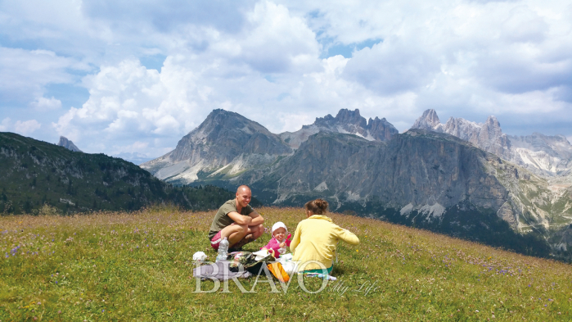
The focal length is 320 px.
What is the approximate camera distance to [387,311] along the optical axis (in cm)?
865

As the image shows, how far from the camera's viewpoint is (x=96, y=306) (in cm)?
749

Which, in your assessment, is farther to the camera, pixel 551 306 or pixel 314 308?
pixel 551 306

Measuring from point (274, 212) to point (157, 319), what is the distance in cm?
1269

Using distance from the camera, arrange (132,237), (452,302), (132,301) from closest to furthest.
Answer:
(132,301) < (452,302) < (132,237)

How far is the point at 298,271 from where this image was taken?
32.2 ft

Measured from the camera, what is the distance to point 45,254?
924 cm

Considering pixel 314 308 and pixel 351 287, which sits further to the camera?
pixel 351 287

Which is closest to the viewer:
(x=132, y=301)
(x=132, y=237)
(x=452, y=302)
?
(x=132, y=301)

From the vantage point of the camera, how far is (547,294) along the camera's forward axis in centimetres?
1153

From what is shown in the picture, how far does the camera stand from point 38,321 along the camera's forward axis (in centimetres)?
659

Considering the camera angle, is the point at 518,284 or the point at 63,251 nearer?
the point at 63,251

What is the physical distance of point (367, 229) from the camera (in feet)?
59.4

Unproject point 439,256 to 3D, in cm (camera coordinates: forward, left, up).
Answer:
(1474, -699, -435)

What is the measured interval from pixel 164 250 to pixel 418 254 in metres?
10.8

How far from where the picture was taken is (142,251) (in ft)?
36.0

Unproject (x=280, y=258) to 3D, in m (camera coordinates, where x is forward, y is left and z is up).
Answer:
(10.49, 0.19, -3.15)

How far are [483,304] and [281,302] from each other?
20.4ft

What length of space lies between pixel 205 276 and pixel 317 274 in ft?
10.8

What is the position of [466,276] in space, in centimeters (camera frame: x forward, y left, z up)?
(1310, -726, -466)

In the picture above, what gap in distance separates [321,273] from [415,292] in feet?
9.50

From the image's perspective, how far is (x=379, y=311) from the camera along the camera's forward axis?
862cm

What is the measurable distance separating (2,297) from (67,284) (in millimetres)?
1355
